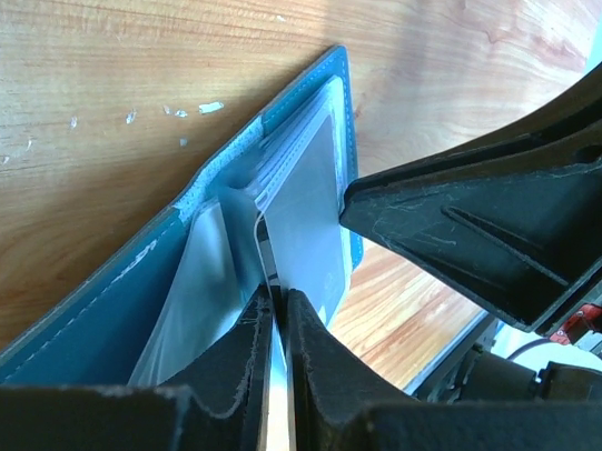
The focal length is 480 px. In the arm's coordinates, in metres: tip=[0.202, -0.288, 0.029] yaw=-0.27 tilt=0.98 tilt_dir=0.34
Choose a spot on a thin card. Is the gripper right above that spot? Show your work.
Thin card: pixel (263, 243)
Spot straight below the gripper: (225, 276)
Error right in the image ≈ -0.008 m (measured in the arm's xy plane; from this camera angle, the point appears right of the landing spot)
Error up in the image ≈ 0.022 m
Image right, in the arm's axes = (cos(yaw), sin(yaw)) = (cos(-0.27), sin(-0.27)) = (0.964, -0.267)
Image up, in the arm's axes = (-sin(yaw), cos(yaw)) = (0.267, 0.964)
Move = error right × image right + error up × image up = -0.008 × (0.964, -0.267) + 0.022 × (0.267, 0.964) = (-0.002, 0.023) m
Target = tip + move = (0.202, -0.288) + (-0.002, 0.023) = (0.200, -0.265) m
Length of the move = √((-0.002)² + 0.023²) = 0.023 m
Lined up (within 0.02 m)? 0.023 ≥ 0.02, so no
